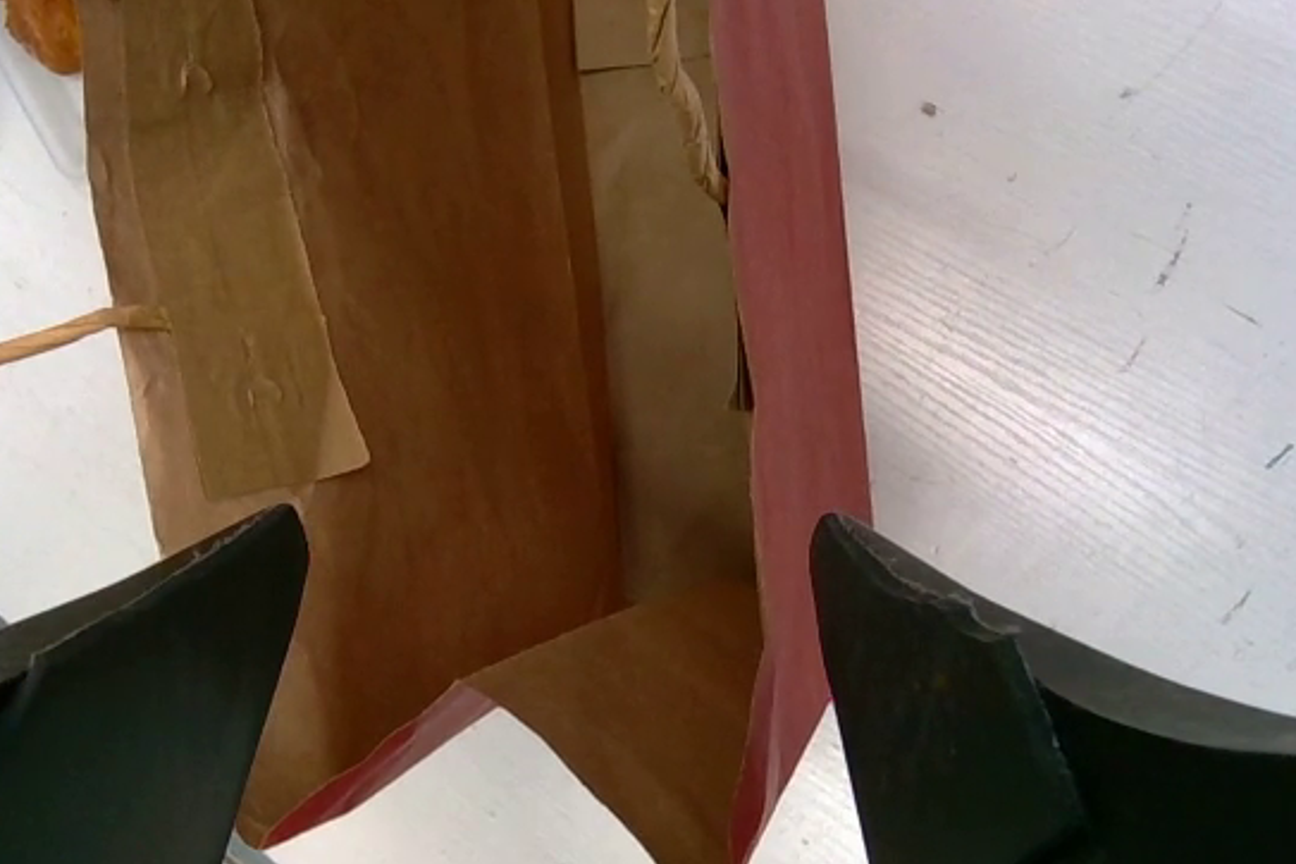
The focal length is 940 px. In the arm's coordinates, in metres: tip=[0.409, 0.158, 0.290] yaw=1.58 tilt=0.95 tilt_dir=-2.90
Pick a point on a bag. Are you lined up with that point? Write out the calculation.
Bag: pixel (399, 173)
Spot straight below the gripper: (771, 478)
Error right in the picture ≈ -0.092 m
Error up in the picture ≈ 0.096 m
Picture right, in the arm's axes = (cos(yaw), sin(yaw)) = (cos(1.58), sin(1.58)) = (-0.009, 1.000)
Picture up, in the arm's axes = (-sin(yaw), cos(yaw)) = (-1.000, -0.009)
Move = error right × picture right + error up × picture up = -0.092 × (-0.009, 1.000) + 0.096 × (-1.000, -0.009) = (-0.095, -0.093) m
New position = tip + move = (0.409, 0.158) + (-0.095, -0.093) = (0.314, 0.065) m
Distance to move = √((-0.095)² + (-0.093)²) = 0.133 m
Lined up (within 0.02 m)? 0.133 ≥ 0.02, so no
